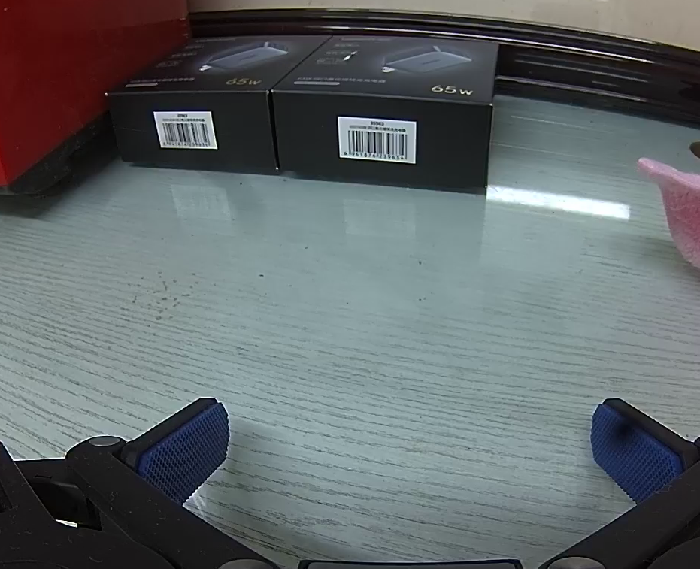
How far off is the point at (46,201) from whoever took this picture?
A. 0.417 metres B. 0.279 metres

B.

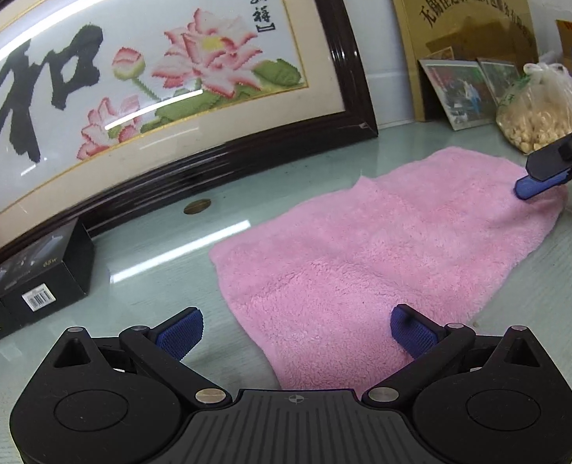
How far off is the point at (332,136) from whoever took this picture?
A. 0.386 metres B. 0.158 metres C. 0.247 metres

A.

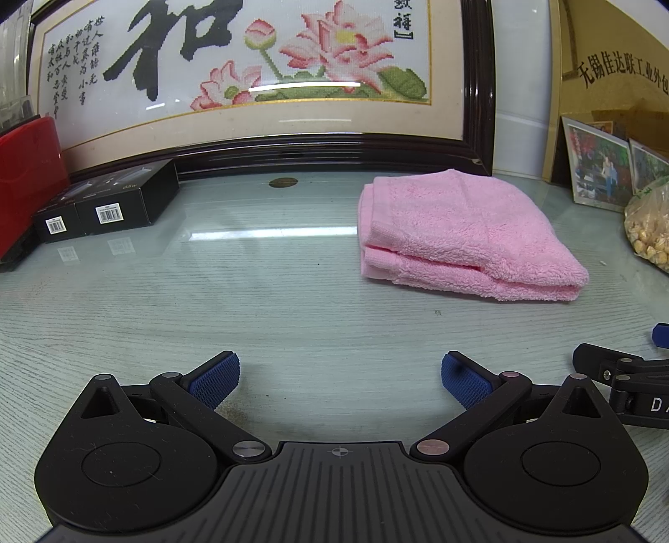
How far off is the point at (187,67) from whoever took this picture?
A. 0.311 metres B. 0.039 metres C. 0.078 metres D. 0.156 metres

A.

